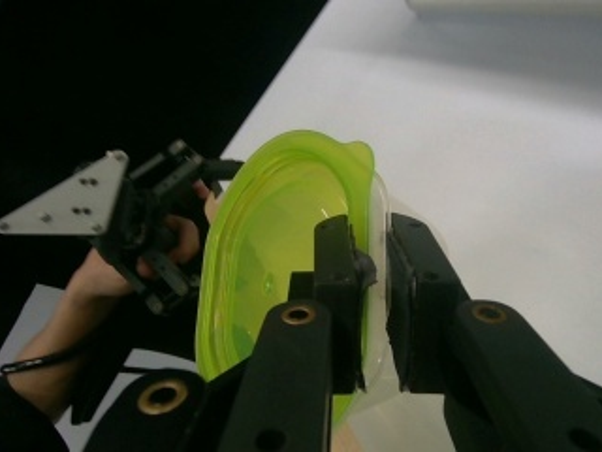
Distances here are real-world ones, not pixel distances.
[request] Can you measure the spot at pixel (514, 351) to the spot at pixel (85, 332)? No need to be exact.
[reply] 19 inches
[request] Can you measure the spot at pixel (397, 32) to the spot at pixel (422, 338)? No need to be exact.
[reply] 13 inches
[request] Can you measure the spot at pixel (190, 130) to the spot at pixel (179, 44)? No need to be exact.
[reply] 9 inches
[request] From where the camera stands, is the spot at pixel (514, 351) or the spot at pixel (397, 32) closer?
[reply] the spot at pixel (514, 351)
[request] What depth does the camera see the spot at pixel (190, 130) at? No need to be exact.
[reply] 46 inches
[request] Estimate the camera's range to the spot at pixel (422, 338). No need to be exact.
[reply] 3 inches
